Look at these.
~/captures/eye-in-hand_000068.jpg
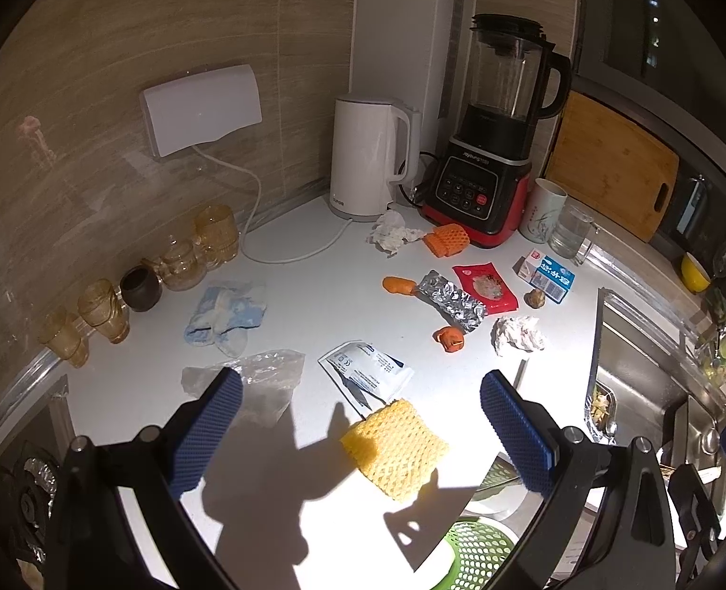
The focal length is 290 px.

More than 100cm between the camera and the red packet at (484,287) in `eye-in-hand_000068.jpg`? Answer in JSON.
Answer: {"estimate": false}
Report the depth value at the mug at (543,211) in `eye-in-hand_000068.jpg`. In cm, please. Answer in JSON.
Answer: {"estimate_cm": 53.6}
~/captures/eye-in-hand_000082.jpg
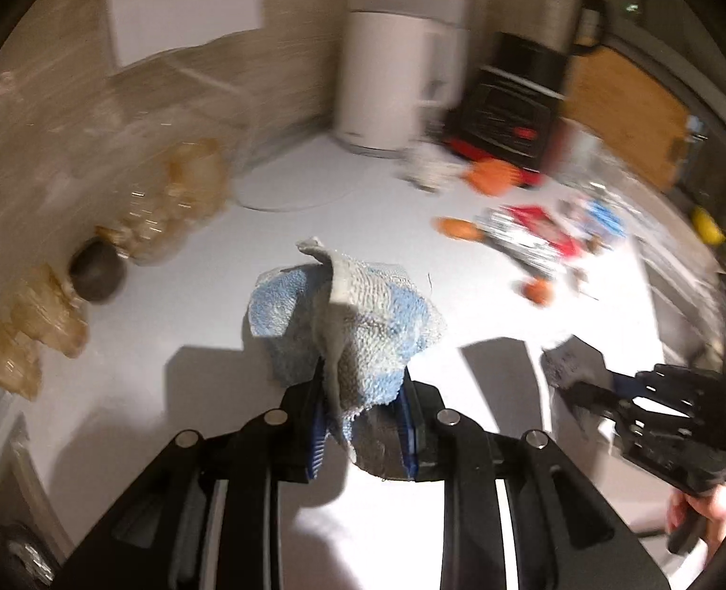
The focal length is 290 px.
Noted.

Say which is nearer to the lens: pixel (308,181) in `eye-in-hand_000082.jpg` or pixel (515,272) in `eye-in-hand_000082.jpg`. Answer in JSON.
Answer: {"estimate": "pixel (515,272) in `eye-in-hand_000082.jpg`"}
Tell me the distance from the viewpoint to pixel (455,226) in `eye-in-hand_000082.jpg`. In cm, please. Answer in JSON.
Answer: {"estimate_cm": 33.5}
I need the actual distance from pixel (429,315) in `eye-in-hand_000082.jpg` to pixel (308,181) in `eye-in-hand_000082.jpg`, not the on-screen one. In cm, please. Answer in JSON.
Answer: {"estimate_cm": 34.1}
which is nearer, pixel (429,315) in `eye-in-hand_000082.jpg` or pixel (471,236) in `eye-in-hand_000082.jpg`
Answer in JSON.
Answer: {"estimate": "pixel (429,315) in `eye-in-hand_000082.jpg`"}
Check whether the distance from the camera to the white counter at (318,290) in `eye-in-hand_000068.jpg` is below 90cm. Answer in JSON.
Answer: {"estimate": true}
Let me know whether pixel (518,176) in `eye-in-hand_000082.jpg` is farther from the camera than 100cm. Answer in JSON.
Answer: {"estimate": false}
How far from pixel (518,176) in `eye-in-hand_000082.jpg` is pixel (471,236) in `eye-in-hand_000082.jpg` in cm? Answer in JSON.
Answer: {"estimate_cm": 21.2}
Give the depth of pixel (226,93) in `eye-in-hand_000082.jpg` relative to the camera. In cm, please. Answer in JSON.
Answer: {"estimate_cm": 29.5}
